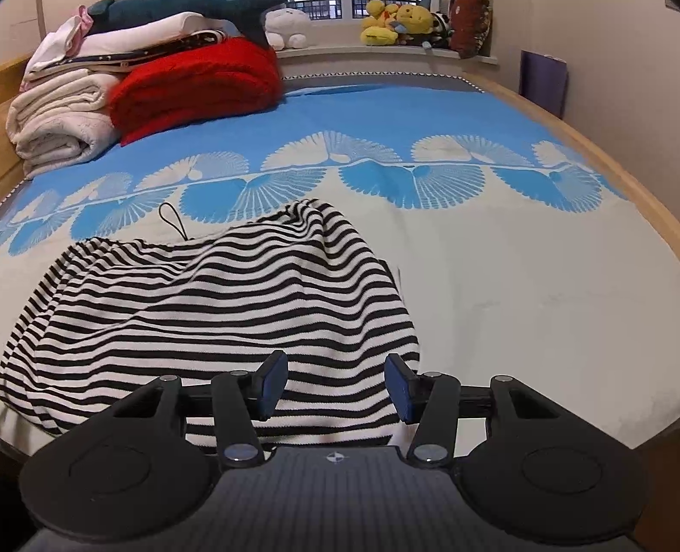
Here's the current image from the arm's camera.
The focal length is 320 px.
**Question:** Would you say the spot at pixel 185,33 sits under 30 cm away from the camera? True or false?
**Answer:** false

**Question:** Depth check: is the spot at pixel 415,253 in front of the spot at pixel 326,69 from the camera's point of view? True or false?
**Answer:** true

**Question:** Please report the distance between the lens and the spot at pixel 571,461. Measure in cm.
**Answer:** Around 4.5 cm.

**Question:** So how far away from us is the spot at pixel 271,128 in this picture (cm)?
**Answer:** Its depth is about 76.2 cm.

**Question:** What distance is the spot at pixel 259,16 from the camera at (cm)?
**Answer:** That's 82.2 cm.

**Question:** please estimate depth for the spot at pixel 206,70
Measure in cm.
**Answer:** Depth: 74.6 cm.

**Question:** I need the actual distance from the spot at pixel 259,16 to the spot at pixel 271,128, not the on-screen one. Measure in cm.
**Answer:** Somewhere around 53.4 cm.

